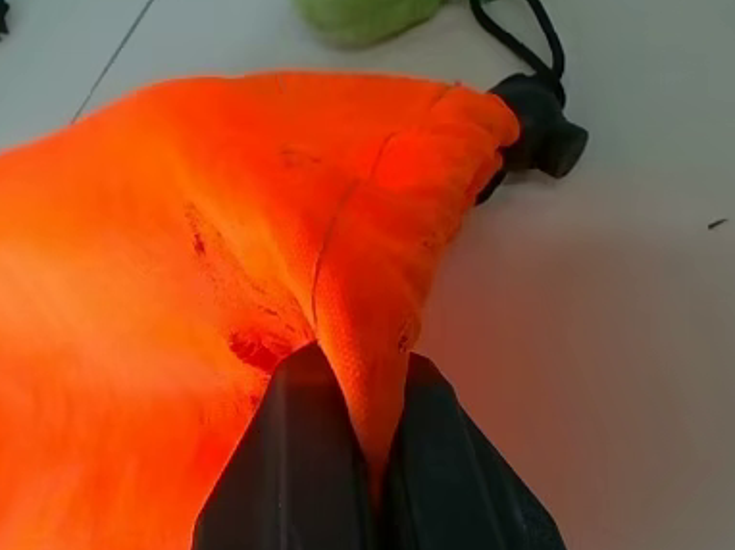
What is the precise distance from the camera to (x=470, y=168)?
0.380 ft

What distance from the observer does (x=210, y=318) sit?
116 mm

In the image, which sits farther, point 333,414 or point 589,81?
point 589,81

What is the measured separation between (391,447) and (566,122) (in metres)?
0.098

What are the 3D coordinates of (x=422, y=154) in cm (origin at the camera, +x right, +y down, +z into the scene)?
(0.8, -1.7, 11.3)

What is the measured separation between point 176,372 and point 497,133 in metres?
0.066

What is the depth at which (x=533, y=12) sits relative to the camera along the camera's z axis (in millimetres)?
183

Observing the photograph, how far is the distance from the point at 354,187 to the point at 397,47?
0.109 metres

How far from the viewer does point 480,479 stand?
0.225 ft

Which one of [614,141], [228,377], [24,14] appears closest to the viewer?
[228,377]

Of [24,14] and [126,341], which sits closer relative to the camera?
[126,341]

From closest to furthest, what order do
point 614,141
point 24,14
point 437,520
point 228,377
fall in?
point 437,520 → point 228,377 → point 614,141 → point 24,14

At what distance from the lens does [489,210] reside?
0.156 metres

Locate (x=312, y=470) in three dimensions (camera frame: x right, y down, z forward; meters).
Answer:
(-0.005, 0.017, 0.067)

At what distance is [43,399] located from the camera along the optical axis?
0.155 meters

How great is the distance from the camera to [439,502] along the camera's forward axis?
66 mm

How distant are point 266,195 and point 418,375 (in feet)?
0.115

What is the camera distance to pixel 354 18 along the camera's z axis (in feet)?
0.634

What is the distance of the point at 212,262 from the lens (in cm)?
11.2

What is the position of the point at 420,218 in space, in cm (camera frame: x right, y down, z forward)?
(0.6, -0.7, 9.8)

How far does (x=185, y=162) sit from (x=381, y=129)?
30mm

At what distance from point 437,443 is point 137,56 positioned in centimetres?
22.0

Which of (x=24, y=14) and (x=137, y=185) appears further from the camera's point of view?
(x=24, y=14)
